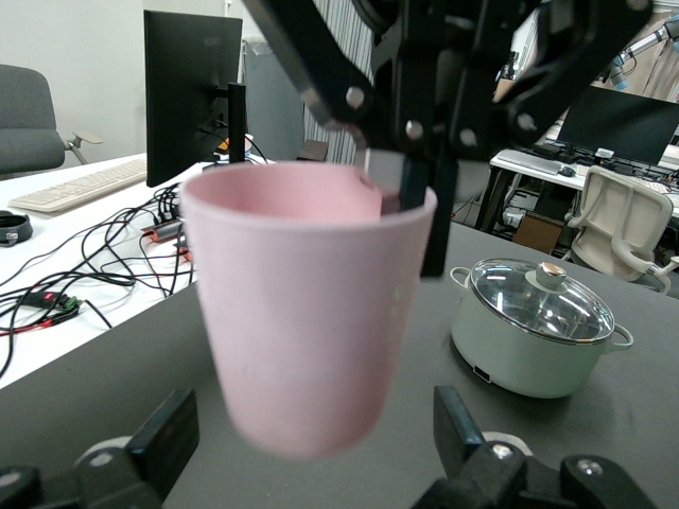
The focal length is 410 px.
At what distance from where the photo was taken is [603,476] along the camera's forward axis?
0.093 m

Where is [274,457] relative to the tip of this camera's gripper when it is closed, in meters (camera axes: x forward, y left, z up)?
(0.354, 0.077, -0.190)

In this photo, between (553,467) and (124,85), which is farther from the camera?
(124,85)

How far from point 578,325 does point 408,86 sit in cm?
62.5

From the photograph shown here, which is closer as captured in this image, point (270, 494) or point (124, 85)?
point (270, 494)

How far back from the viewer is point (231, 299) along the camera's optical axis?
12.8 centimetres

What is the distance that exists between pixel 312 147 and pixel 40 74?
52.39 inches

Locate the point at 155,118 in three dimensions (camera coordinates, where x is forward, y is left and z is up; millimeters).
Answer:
(768, 353, 265)

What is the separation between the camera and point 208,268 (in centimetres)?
12.7

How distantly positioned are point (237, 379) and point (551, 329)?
0.590 m

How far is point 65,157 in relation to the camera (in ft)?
6.048

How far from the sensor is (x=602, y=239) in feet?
6.313

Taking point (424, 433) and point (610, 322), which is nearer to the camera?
point (424, 433)

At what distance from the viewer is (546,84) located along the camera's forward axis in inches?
5.80

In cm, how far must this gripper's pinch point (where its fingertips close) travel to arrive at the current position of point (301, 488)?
39.2

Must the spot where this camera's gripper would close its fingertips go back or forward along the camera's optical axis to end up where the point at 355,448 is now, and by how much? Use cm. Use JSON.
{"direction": "forward", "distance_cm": 38.5}

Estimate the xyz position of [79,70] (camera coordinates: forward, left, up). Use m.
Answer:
(2.055, 1.331, 0.951)

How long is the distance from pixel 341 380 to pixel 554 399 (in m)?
0.680

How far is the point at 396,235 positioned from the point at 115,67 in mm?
2632

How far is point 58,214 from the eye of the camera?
3.161 ft

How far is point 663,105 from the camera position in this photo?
212.3 centimetres

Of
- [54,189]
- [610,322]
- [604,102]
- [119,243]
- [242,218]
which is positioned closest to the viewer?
[242,218]

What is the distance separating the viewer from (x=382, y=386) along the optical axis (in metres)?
0.156

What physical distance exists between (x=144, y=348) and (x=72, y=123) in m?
2.012

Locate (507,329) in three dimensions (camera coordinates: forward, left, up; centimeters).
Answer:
(63.0, -25.3, -10.8)

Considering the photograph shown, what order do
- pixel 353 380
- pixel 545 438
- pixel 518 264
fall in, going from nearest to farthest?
pixel 353 380 < pixel 545 438 < pixel 518 264

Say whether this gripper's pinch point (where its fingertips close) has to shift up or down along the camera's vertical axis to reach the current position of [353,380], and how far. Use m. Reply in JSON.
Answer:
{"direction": "up", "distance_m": 0.020}
